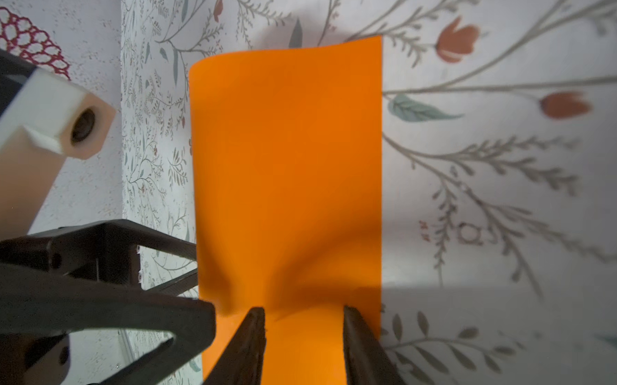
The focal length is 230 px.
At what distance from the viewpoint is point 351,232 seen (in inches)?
3.64

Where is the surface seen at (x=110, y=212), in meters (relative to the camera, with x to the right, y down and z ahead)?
(-0.467, 0.043, 0.540)

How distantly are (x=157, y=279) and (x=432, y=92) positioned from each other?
37.0 centimetres

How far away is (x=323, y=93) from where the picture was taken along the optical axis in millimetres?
94

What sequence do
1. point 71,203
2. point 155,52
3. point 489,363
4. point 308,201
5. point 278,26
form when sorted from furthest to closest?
1. point 71,203
2. point 155,52
3. point 278,26
4. point 308,201
5. point 489,363

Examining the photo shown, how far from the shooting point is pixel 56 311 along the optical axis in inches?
2.77

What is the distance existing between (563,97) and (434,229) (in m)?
0.043

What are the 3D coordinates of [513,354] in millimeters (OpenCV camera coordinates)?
(55, 41, 63)

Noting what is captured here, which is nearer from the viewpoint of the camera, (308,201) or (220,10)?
(308,201)

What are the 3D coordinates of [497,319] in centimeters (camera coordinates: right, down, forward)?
(5.2, 3.3, 6.6)

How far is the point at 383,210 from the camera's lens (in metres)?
0.087

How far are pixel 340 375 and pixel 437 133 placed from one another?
0.315 ft

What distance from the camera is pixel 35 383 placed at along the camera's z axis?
0.098 metres

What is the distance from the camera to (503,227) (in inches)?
2.51

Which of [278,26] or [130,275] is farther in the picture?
[130,275]

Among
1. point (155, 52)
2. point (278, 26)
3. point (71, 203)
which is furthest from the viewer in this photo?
point (71, 203)

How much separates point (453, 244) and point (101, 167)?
68.3 cm

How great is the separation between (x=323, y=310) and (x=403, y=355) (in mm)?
32

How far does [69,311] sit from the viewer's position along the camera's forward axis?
7.2 centimetres

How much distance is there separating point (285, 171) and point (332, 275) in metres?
0.046

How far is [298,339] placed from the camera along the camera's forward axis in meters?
0.106

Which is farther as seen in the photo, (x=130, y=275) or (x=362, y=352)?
(x=130, y=275)

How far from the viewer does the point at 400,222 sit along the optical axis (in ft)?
0.273
